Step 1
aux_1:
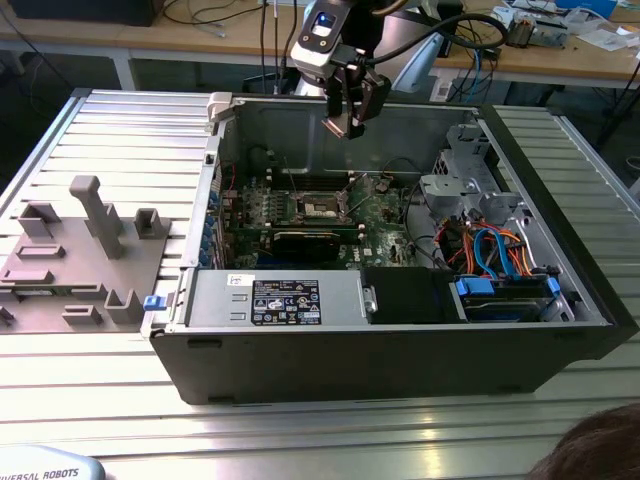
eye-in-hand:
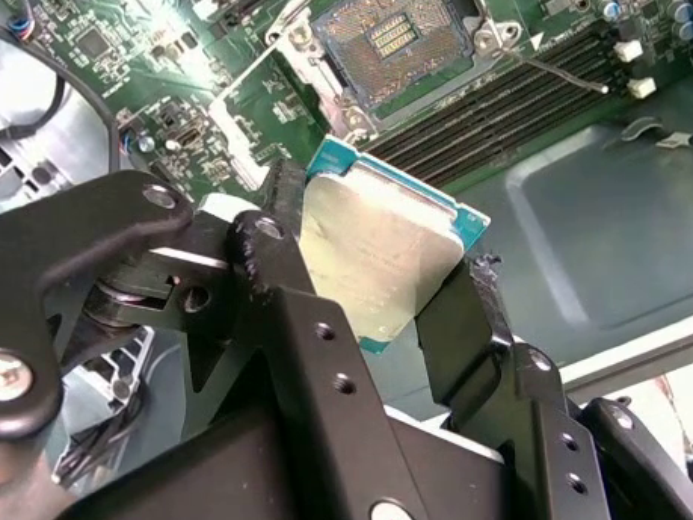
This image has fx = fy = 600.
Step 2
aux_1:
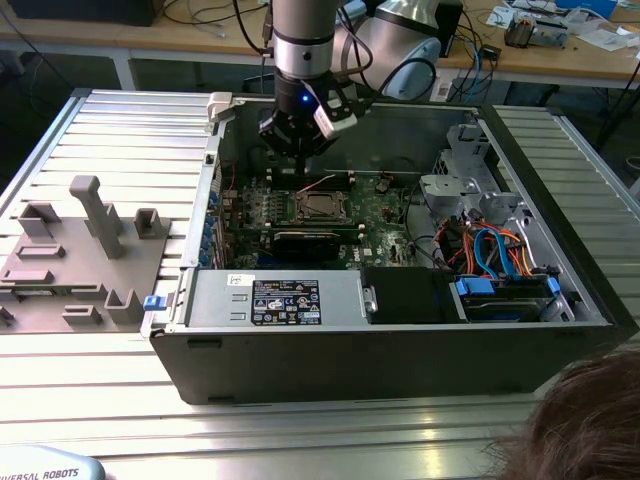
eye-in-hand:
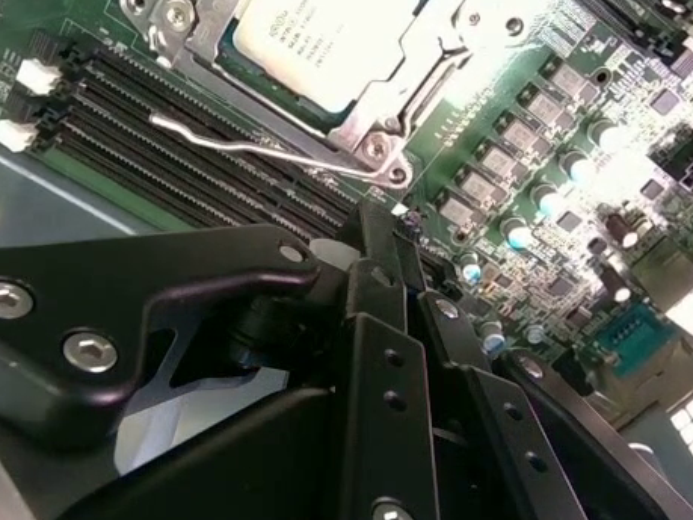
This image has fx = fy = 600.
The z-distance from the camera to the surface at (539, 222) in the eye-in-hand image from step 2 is 207 millimetres.
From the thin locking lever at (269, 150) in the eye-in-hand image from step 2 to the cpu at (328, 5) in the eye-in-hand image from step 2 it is 48 millimetres.
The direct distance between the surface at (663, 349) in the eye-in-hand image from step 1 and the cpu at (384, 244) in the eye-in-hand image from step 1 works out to 107 millimetres.
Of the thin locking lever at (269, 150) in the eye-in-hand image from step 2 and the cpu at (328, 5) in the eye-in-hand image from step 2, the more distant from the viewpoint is the thin locking lever.
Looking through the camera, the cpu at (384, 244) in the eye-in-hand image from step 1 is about 144 millimetres away.
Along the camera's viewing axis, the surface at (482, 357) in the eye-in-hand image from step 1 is 127 millimetres out.
